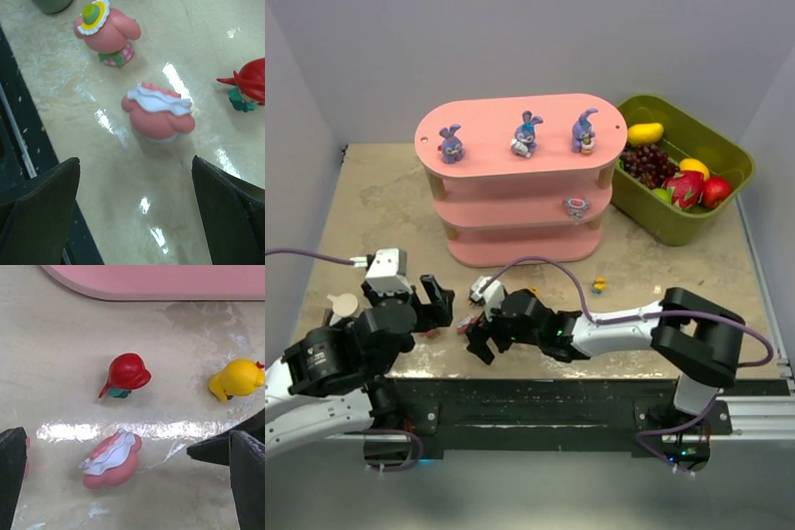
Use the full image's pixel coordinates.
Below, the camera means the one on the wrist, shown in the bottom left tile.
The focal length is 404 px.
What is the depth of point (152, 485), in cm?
37.5
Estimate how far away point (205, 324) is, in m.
0.448
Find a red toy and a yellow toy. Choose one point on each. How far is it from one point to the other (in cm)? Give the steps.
Red toy: pixel (126, 374), depth ~ 35.0 cm
Yellow toy: pixel (236, 378), depth ~ 38.5 cm
Offset in the image plane ~ 10.4 cm
Depth offset = 38.5 - 35.0 = 3.5 cm
Total distance = sqrt(offset in the image plane**2 + depth offset**2) = sqrt(10.4**2 + 3.5**2) = 11.0 cm
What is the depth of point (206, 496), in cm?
38.8
